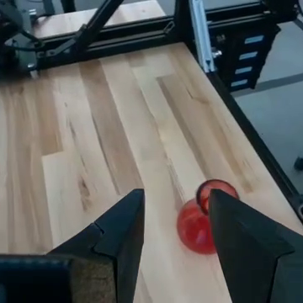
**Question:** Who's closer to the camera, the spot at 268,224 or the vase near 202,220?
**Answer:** The nearer to the camera, of the spot at 268,224 and the vase near 202,220, is the spot at 268,224.

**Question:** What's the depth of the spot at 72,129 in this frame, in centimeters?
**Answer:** The estimated depth of the spot at 72,129 from the camera is 45.0 centimeters.

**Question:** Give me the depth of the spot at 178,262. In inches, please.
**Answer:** Looking through the camera, the spot at 178,262 is about 13.1 inches away.

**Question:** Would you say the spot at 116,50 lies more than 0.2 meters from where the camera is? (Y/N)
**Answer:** Y

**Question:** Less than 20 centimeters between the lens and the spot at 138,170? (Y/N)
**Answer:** N

